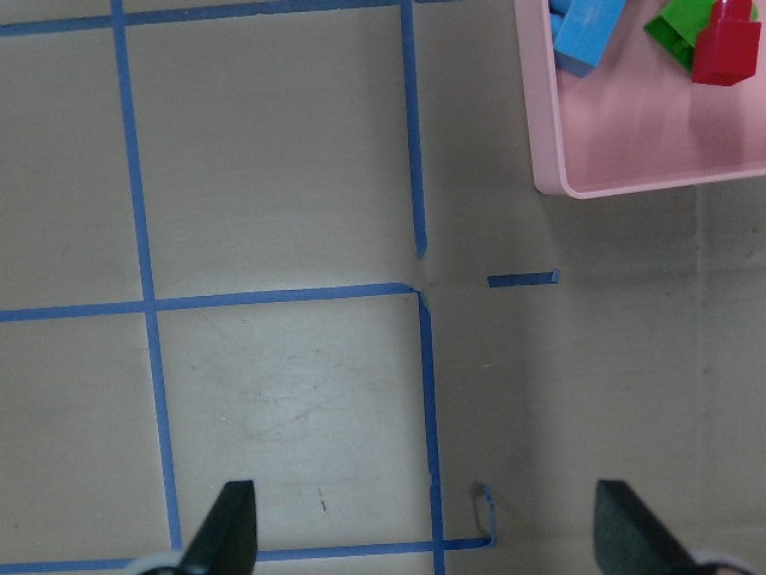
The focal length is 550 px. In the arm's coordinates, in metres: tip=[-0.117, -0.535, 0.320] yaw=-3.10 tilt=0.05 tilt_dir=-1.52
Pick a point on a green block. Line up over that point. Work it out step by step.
Green block: pixel (676, 26)
Going straight down, the gripper lands at: (403, 331)
Offset right in the picture: about 0.212 m
Offset up in the picture: about 0.235 m
Picture right, in the arm's axes = (cos(yaw), sin(yaw)) = (cos(-3.10), sin(-3.10)) = (-0.999, -0.042)
Picture up, in the arm's axes = (-sin(yaw), cos(yaw)) = (0.042, -0.999)
Move = offset right * picture right + offset up * picture up = 0.212 * (-0.999, -0.042) + 0.235 * (0.042, -0.999) = (-0.202, -0.244) m
New position = tip + move = (-0.117, -0.535) + (-0.202, -0.244) = (-0.319, -0.779) m
Distance to move = sqrt((-0.202)^2 + (-0.244)^2) = 0.317 m
Lined up already (within 0.02 m)? 0.317 >= 0.02, so no
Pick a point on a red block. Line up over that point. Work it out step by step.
Red block: pixel (727, 44)
Going straight down, the gripper lands at: (403, 331)
Offset right in the picture: about 0.234 m
Offset up in the picture: about 0.211 m
Picture right, in the arm's axes = (cos(yaw), sin(yaw)) = (cos(-3.10), sin(-3.10)) = (-0.999, -0.042)
Picture up, in the arm's axes = (-sin(yaw), cos(yaw)) = (0.042, -0.999)
Move = offset right * picture right + offset up * picture up = 0.234 * (-0.999, -0.042) + 0.211 * (0.042, -0.999) = (-0.225, -0.221) m
New position = tip + move = (-0.117, -0.535) + (-0.225, -0.221) = (-0.342, -0.756) m
Distance to move = sqrt((-0.225)^2 + (-0.221)^2) = 0.315 m
Lined up already (within 0.02 m)? 0.315 >= 0.02, so no
